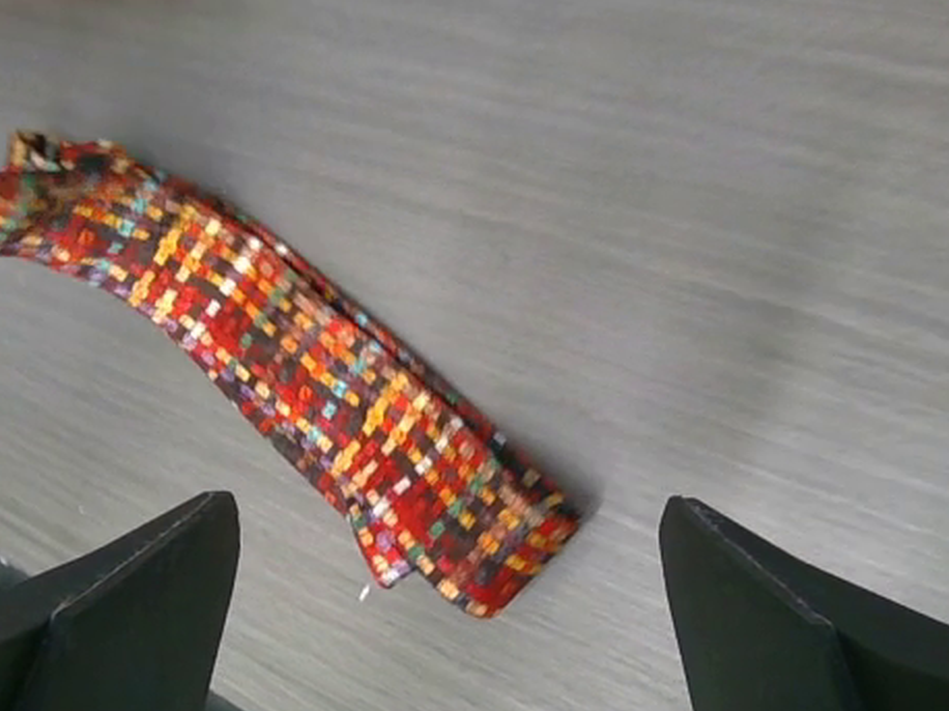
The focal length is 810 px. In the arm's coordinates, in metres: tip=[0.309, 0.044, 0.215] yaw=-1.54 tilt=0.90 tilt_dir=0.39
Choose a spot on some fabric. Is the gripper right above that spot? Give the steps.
Fabric: pixel (442, 502)
Where the gripper would land: (651, 434)
Error right in the picture ≈ -0.088 m
Error up in the picture ≈ -0.032 m
Picture right, in the arm's axes = (cos(yaw), sin(yaw)) = (cos(-1.54), sin(-1.54)) = (0.031, -1.000)
Picture up, in the arm's axes = (-sin(yaw), cos(yaw)) = (1.000, 0.031)
Move = error right × picture right + error up × picture up = -0.088 × (0.031, -1.000) + (-0.032) × (1.000, 0.031) = (-0.035, 0.087) m
New position = tip + move = (0.309, 0.044) + (-0.035, 0.087) = (0.274, 0.131) m
Length of the move = √((-0.035)² + 0.087²) = 0.094 m
Lined up (within 0.02 m)? 0.094 ≥ 0.02, so no
